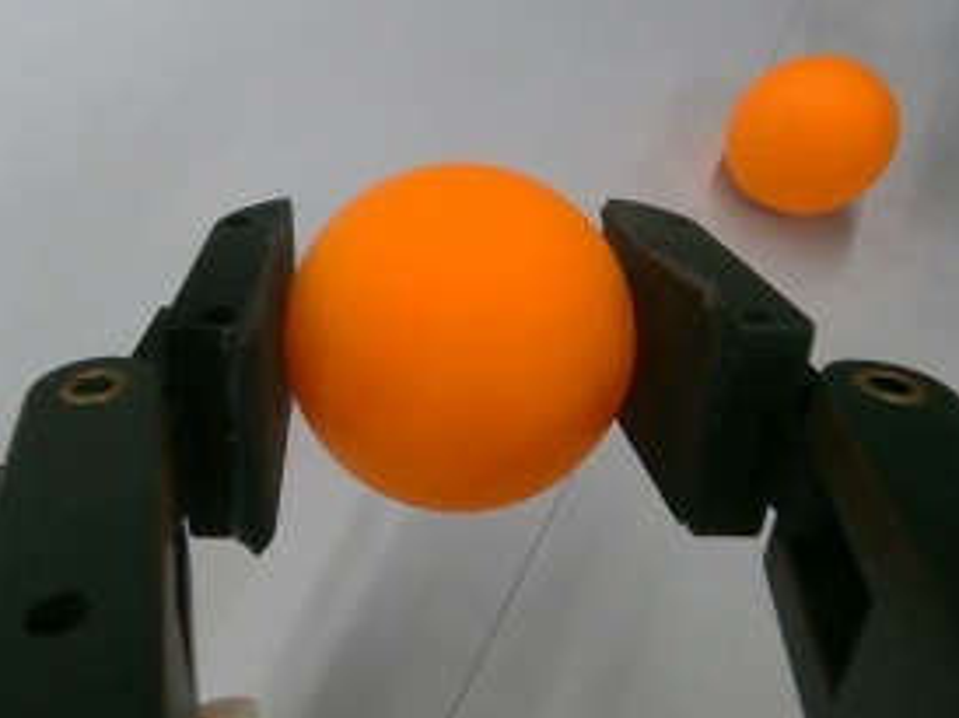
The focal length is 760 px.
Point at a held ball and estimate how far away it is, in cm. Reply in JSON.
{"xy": [460, 362], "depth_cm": 7.7}
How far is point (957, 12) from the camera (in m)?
0.26
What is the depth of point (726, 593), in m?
0.16
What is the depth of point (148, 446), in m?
0.07
